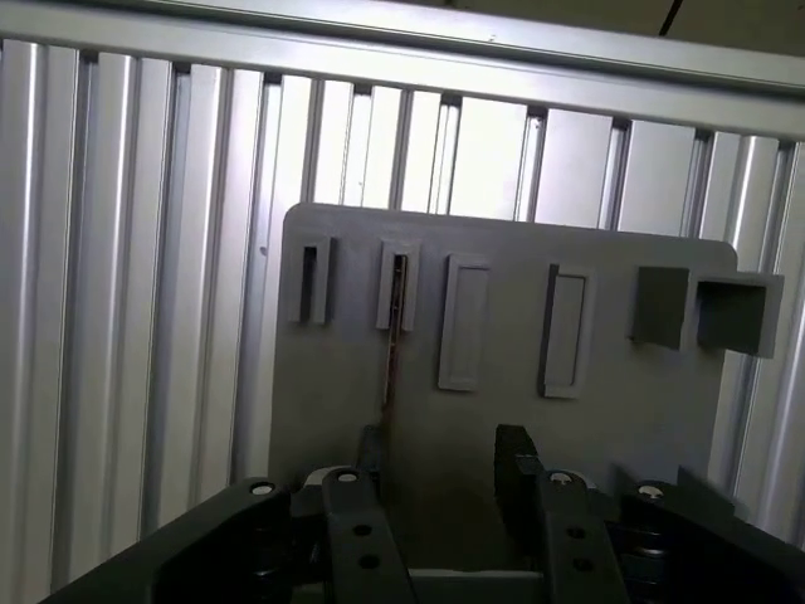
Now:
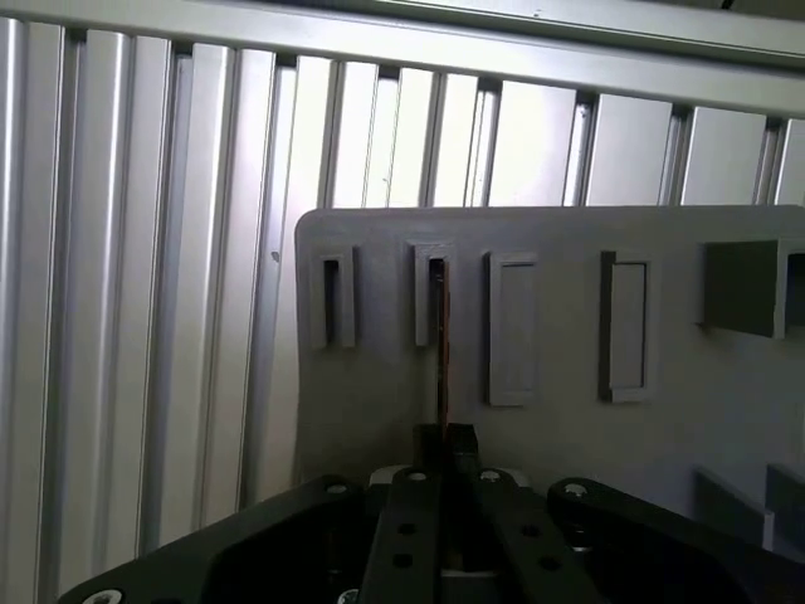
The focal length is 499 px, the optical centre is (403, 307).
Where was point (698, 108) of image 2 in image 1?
[636, 122]
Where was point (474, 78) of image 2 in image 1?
[438, 95]
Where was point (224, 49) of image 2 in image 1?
[218, 69]
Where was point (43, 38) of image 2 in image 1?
[60, 60]
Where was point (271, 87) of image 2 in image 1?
[259, 103]
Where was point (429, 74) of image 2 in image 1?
[398, 91]
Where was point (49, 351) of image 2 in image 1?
[64, 335]
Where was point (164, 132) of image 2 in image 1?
[165, 142]
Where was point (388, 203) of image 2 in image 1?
[361, 203]
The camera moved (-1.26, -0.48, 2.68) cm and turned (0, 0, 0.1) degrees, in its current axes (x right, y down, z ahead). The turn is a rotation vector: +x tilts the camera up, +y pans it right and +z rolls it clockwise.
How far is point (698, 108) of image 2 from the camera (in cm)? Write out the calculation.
Match in image 1: (636, 122)
Lens distortion: small
Without the rotation = (636, 122) rotated by (0, 0, -0.1) degrees = (636, 122)
Shift in x = 636 − 698 = -62 px
Pixels from centre = 636 − 403 = 233 px
Depth = (focal length × move right − pixels from centre × move ahead) ÷ shift = (499 × (-1.26) − 233 × 2.68) ÷ (-62) = (-628.74 − 624.44) ÷ (-62) = -1253.18 ÷ (-62) = 20.2 cm
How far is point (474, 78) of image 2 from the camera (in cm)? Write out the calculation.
Match in image 1: (438, 95)
Lens distortion: small
Without the rotation = (438, 95) rotated by (0, 0, -0.1) degrees = (438, 95)
Shift in x = 438 − 474 = -36 px
Pixels from centre = 438 − 403 = 35 px
Depth = (focal length × move right − pixels from centre × move ahead) ÷ shift = (499 × (-1.26) − 35 × 2.68) ÷ (-36) = (-628.74 − 93.8) ÷ (-36) = -722.54 ÷ (-36) = 20.1 cm
